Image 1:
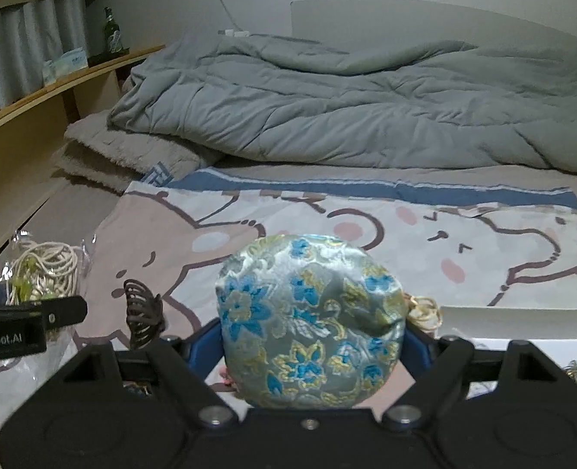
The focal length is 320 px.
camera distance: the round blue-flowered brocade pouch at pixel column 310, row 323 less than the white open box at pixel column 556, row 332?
Yep.

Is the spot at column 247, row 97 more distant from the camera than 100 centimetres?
Nope.

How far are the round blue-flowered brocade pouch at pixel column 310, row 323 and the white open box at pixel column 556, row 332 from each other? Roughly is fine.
approx 34 centimetres

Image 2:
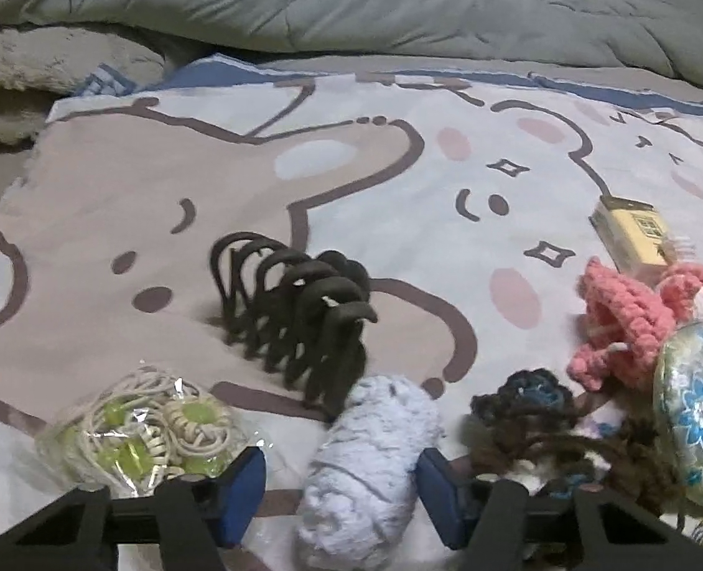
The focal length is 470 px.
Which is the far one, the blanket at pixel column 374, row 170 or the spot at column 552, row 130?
the spot at column 552, row 130

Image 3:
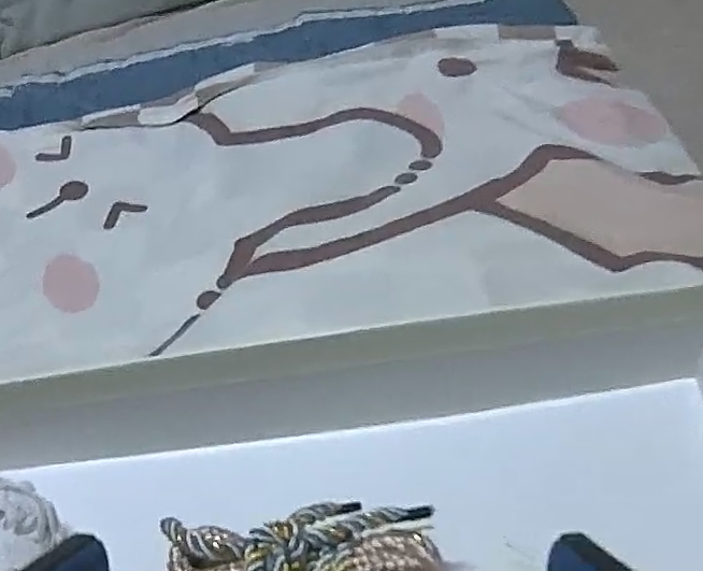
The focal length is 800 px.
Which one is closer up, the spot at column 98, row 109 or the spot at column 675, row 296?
the spot at column 675, row 296

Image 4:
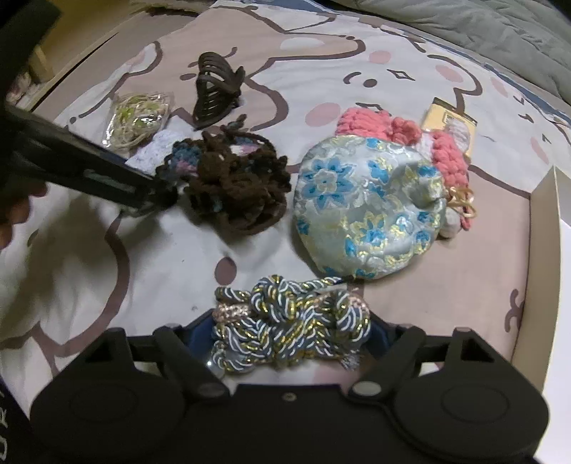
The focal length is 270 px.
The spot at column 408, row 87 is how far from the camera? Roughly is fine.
I'd say 25 centimetres.

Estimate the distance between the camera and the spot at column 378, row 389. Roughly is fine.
It's about 5 centimetres away.

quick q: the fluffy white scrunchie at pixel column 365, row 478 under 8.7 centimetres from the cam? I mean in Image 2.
Nope.

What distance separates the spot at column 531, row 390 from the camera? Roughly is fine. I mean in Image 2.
Close to 17 centimetres.

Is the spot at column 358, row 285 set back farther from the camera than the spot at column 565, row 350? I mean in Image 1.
Nope.

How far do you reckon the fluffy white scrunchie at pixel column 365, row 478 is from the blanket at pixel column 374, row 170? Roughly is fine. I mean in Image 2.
I'd say 25 centimetres.

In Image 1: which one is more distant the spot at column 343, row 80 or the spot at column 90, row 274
The spot at column 343, row 80 is farther.

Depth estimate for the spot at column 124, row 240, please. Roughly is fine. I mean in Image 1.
54 centimetres, roughly.

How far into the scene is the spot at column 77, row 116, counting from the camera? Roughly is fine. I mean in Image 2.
Estimated at 37 centimetres.

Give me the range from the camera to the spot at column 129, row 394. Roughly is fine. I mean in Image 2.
Roughly 18 centimetres from the viewpoint.

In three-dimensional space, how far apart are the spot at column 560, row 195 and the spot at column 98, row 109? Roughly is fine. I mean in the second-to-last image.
roughly 31 centimetres

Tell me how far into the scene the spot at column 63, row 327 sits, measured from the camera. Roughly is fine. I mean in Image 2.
Maybe 24 centimetres.

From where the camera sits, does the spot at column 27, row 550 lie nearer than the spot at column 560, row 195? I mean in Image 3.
Yep.

